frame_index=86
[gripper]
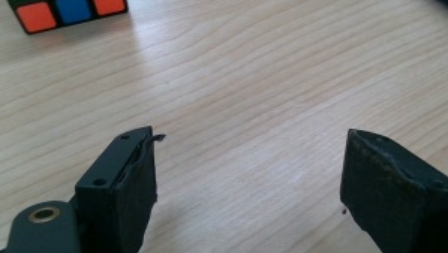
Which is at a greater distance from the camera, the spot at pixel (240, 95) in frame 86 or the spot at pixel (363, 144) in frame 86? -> spot at pixel (240, 95) in frame 86
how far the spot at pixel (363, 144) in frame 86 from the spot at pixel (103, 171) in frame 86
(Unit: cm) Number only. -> 6.7
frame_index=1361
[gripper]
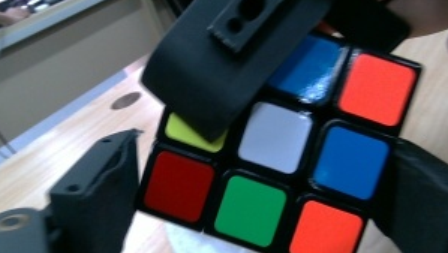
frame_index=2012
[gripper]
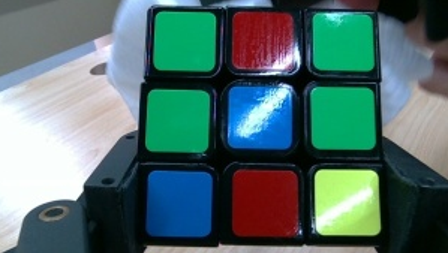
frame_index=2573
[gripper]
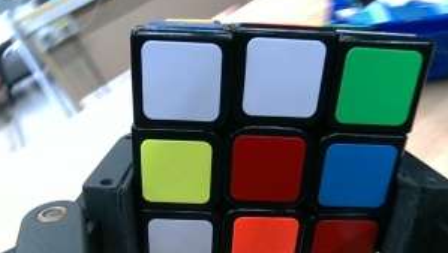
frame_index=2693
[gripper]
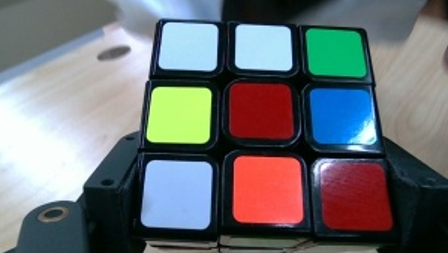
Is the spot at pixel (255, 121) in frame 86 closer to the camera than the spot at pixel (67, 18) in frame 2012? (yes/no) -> Yes.
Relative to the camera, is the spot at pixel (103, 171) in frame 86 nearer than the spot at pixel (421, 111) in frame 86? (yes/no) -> Yes.
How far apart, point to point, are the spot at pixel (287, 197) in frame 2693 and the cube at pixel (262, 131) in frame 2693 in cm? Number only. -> 1.7
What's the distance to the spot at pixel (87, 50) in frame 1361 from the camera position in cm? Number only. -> 161.4
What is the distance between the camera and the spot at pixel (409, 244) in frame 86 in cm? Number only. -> 6.9
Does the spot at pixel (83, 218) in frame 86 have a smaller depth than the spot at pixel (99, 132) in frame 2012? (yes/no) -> Yes.
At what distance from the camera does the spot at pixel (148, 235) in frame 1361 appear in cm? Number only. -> 24.4
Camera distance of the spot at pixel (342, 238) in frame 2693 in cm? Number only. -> 7.3
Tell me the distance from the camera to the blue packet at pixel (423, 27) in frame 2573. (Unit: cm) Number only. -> 22.9
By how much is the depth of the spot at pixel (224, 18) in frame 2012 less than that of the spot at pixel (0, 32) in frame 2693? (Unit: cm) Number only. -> 125.4
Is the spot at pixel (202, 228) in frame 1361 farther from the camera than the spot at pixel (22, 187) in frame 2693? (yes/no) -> No.
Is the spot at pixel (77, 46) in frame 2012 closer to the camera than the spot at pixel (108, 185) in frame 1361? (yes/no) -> No.
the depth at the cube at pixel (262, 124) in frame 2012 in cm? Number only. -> 8.3
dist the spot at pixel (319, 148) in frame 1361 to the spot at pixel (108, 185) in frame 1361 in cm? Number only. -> 5.0
